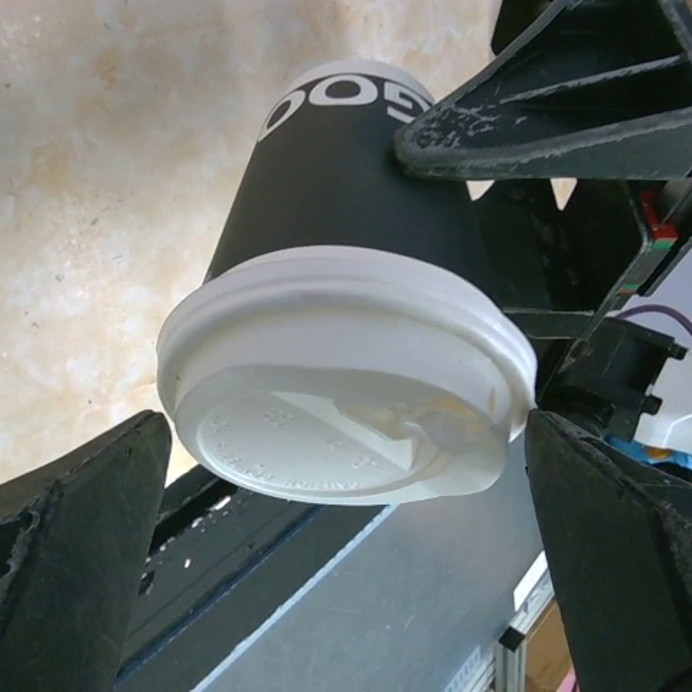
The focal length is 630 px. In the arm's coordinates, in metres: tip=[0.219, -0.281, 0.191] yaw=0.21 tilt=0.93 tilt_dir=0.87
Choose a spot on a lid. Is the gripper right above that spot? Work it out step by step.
Lid: pixel (349, 366)
Going straight down, the gripper lands at: (344, 427)
Error right in the picture ≈ -0.012 m
Error up in the picture ≈ 0.023 m
Picture right, in the arm's axes = (cos(yaw), sin(yaw)) = (cos(0.21), sin(0.21)) = (0.978, 0.208)
Picture up, in the arm's axes = (-sin(yaw), cos(yaw)) = (-0.208, 0.978)
Move = error right * picture right + error up * picture up = -0.012 * (0.978, 0.208) + 0.023 * (-0.208, 0.978) = (-0.017, 0.020) m
Target = tip + move = (0.219, -0.281) + (-0.017, 0.020) = (0.202, -0.261) m
Length of the move = sqrt((-0.017)^2 + 0.020^2) = 0.026 m
Lined up (within 0.02 m)? 0.026 >= 0.02, so no
